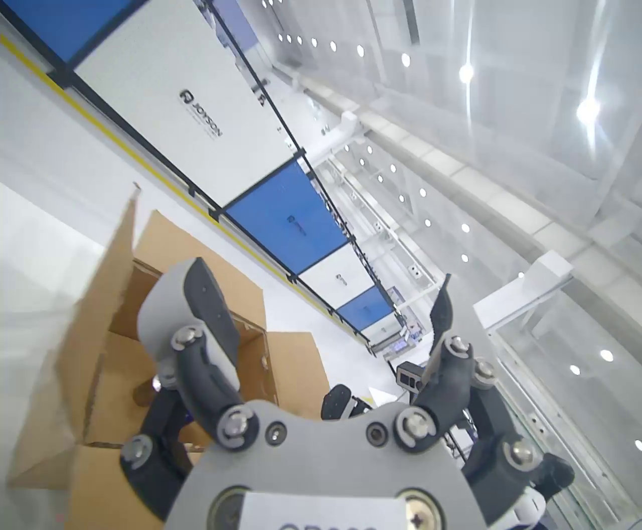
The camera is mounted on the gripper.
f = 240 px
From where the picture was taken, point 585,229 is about 20.4 feet away.
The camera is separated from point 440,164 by 27.4 feet.
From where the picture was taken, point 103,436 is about 1.0 feet away.
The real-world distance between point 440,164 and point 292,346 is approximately 31.3 feet.
